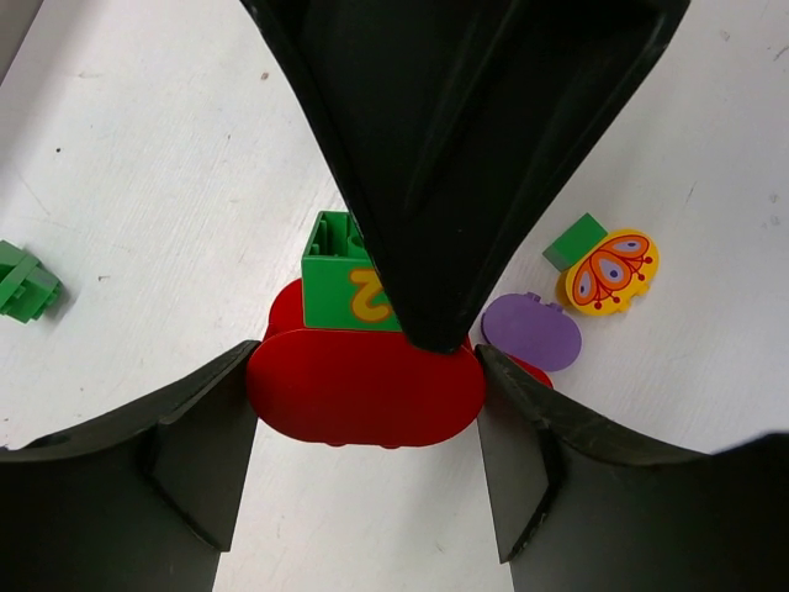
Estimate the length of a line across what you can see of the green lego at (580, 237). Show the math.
Physical span ~ 3.9 cm
Opposite edges: (552, 264), (597, 222)
Span in the image = sqrt((597 - 552)**2 + (264 - 222)**2) = 62 px
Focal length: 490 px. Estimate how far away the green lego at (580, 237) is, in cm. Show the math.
Distance from the camera = focal length * physical span / span in the image = 490 * 3.9 / 62 = 30.8 cm
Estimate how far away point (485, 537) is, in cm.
33.1
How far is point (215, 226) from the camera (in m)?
0.375
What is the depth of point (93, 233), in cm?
38.8
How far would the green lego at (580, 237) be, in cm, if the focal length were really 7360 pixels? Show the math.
Distance from the camera = focal length * physical span / span in the image = 7360 * 3.9 / 62 = 463.0 cm
